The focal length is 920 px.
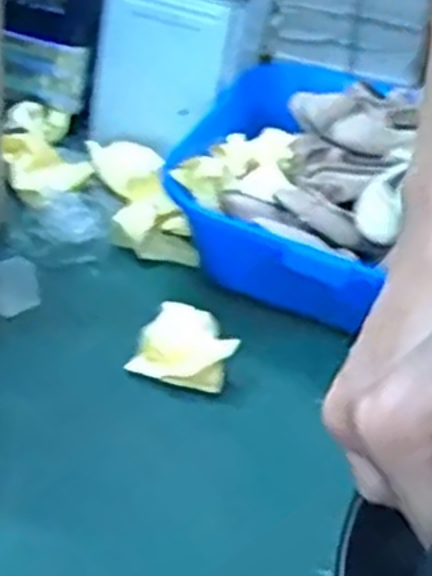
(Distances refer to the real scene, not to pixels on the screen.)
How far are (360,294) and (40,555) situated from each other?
0.526m

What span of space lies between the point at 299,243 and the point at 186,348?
20.2cm

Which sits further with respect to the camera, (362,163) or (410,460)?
(362,163)

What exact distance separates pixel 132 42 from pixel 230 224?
43.8cm

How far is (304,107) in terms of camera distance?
1.492 m

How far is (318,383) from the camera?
118.0 cm

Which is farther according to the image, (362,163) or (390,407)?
(362,163)

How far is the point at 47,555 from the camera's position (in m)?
0.975

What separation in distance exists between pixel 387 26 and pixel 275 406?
0.844 meters

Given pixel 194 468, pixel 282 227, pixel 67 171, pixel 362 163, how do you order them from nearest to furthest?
pixel 194 468, pixel 282 227, pixel 362 163, pixel 67 171

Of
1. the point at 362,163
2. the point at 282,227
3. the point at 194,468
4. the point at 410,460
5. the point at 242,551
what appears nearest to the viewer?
the point at 410,460

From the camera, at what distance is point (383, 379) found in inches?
11.53

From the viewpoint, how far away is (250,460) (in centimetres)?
108.1

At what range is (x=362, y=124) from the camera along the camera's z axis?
57.85 inches

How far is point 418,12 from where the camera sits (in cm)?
165.9

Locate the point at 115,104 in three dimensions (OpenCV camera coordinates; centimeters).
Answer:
(-17.5, -31.9, 157.9)

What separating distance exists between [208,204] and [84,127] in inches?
17.31

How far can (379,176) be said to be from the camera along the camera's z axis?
1.364 m

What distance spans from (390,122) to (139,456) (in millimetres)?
685

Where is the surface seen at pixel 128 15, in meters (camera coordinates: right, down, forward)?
(-0.141, -0.442, 1.464)

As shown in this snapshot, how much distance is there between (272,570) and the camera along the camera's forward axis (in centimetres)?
95.3

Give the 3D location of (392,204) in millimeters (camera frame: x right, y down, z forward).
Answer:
(242, -116, 1294)

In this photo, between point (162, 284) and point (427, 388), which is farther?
point (162, 284)
